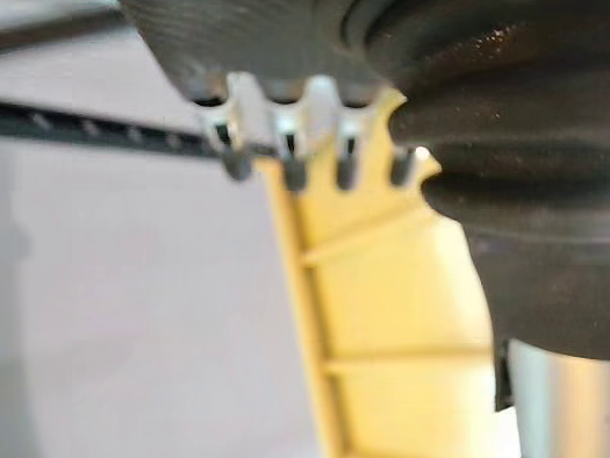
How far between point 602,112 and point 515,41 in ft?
0.052

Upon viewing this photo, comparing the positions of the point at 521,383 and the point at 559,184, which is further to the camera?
the point at 521,383

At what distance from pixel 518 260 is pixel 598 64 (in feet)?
0.112

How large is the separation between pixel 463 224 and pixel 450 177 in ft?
0.035

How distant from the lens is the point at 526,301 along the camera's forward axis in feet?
0.222

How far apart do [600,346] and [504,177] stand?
0.034m

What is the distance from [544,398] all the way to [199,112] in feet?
0.425

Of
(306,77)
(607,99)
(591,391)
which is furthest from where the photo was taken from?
(306,77)

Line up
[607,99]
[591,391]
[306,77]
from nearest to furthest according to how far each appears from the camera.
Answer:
[607,99] → [591,391] → [306,77]

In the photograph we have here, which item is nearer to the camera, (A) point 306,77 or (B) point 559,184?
(B) point 559,184

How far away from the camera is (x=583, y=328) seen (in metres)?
0.062

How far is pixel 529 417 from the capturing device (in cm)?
8.1

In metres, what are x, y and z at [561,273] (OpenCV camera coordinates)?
(0.046, 0.008, 0.063)

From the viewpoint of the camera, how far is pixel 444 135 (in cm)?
6.6

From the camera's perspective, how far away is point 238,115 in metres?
0.136

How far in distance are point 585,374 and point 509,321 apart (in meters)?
0.016

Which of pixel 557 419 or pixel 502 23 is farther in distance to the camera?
pixel 557 419

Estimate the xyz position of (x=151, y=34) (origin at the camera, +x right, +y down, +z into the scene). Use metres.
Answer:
(-0.033, -0.042, 0.080)

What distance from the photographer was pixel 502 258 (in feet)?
0.229

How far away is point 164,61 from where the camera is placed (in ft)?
0.302

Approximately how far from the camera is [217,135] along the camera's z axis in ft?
0.456

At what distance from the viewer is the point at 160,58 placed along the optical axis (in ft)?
0.300

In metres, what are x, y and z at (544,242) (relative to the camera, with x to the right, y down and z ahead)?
(0.042, 0.002, 0.062)
